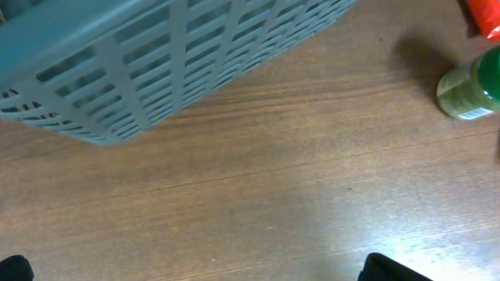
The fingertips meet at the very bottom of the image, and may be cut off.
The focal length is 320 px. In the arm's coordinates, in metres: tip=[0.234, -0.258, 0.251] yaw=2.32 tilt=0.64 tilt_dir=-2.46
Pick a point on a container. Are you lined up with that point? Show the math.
Container: pixel (477, 87)
Spot straight below the gripper: (193, 234)
Offset right in the image ≈ 0.299 m
Offset up in the image ≈ 0.159 m
Image right, in the arm's axes = (cos(yaw), sin(yaw)) = (cos(2.32), sin(2.32)) = (-0.681, 0.732)
Image up, in the arm's axes = (-sin(yaw), cos(yaw)) = (-0.732, -0.681)
Move = offset right × image right + offset up × image up = 0.299 × (-0.681, 0.732) + 0.159 × (-0.732, -0.681) = (-0.320, 0.111) m
New position = tip + move = (0.234, -0.258) + (-0.320, 0.111) = (-0.086, -0.147) m
Length of the move = √((-0.320)² + 0.111²) = 0.339 m
Lined up (within 0.02 m)? 0.339 ≥ 0.02, so no
